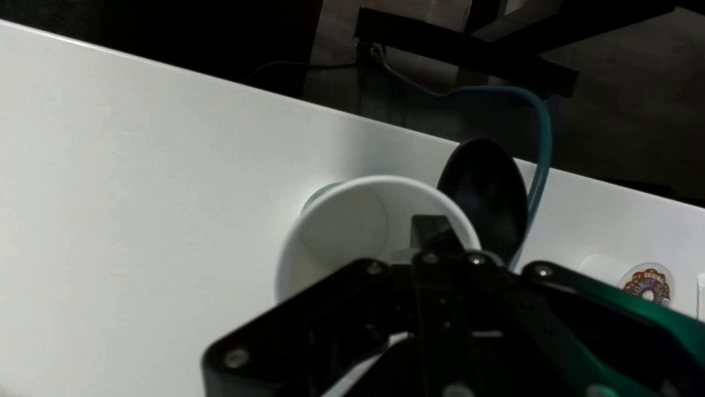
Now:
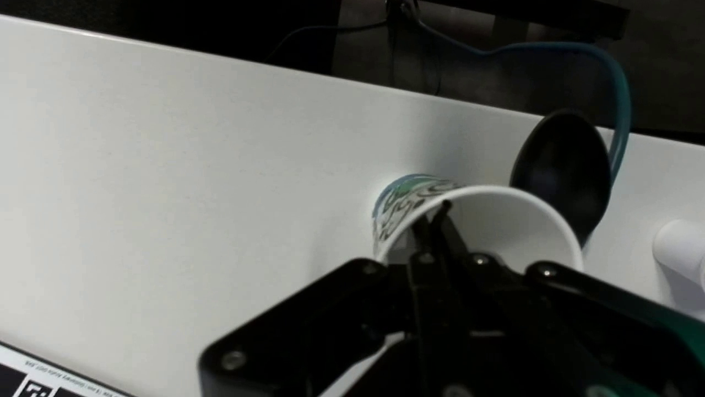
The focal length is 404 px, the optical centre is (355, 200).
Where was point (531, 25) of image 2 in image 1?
[490, 78]
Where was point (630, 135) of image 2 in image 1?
[550, 170]
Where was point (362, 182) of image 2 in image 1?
[295, 196]
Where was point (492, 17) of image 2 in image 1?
[456, 68]
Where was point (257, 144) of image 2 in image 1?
[190, 152]
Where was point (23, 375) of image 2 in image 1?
out of view
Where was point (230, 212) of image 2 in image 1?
[157, 218]
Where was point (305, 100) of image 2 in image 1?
[242, 112]
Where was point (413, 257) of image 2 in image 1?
on the gripper
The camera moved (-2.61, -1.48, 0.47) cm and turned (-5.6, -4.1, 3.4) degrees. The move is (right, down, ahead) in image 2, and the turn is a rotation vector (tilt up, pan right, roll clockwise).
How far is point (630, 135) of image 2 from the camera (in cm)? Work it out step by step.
Same point in image 1: (550, 170)
Lens distortion: small
Without the rotation = (550, 170) rotated by (5.6, 4.1, -3.4) degrees = (587, 115)
Shift in x = 587 - 630 = -43 px
Pixels from centre = 587 - 355 = 232 px
Depth = (focal length * move right - pixels from centre * move ahead) / shift = (404 * (-2.61) - 232 * 0.47) / (-43) = (-1054.44 - 109.04) / (-43) = -1163.48 / (-43) = 27.1 cm
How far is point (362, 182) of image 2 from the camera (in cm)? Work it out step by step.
Same point in image 1: (295, 196)
Lens distortion: small
Without the rotation = (295, 196) rotated by (5.6, 4.1, -3.4) degrees = (323, 159)
Shift in x = 323 - 362 = -39 px
Pixels from centre = 323 - 355 = -32 px
Depth = (focal length * move right - pixels from centre * move ahead) / shift = (404 * (-2.61) - (-32) * 0.47) / (-39) = (-1054.44 - (-15.04)) / (-39) = -1039.4 / (-39) = 26.7 cm
